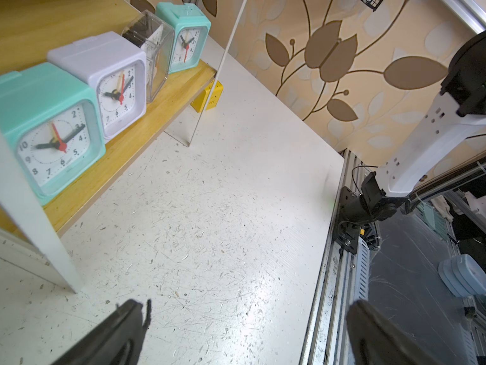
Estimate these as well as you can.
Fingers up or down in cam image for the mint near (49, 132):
up
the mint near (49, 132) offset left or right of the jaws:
11.6 centimeters left
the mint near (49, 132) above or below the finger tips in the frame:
above
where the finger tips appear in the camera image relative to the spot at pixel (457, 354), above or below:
above
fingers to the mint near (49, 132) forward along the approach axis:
6.3 centimeters
